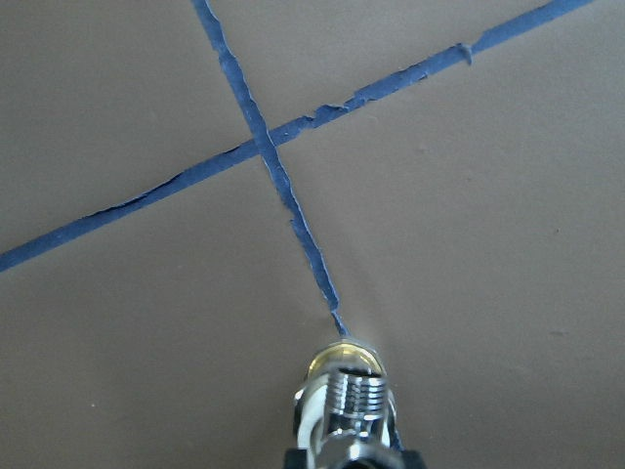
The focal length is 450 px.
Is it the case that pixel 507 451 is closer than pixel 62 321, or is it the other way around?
pixel 507 451

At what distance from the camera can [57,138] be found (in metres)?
0.274

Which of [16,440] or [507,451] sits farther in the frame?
[16,440]

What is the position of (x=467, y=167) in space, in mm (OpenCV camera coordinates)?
(87, -37, 255)

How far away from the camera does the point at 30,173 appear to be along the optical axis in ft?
0.901

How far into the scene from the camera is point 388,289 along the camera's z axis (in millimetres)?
257

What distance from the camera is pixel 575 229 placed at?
0.820ft

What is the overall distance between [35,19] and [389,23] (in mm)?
216

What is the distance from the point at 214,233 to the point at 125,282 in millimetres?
61

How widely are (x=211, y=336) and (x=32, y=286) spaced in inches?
4.50

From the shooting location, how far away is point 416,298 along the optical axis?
256mm

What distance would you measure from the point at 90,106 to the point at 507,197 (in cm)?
25.1

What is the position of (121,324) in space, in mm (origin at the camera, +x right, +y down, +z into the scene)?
(-114, 55, 268)

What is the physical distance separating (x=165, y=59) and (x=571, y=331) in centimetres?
28.1

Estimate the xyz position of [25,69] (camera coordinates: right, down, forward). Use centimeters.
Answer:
(-17.7, -10.0, 27.6)

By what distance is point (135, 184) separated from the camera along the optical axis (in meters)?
0.269

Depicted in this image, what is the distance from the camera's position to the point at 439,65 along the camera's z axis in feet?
0.844

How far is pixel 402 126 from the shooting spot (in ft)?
0.847

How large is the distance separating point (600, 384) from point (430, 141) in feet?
0.536

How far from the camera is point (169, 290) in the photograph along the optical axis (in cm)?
26.6
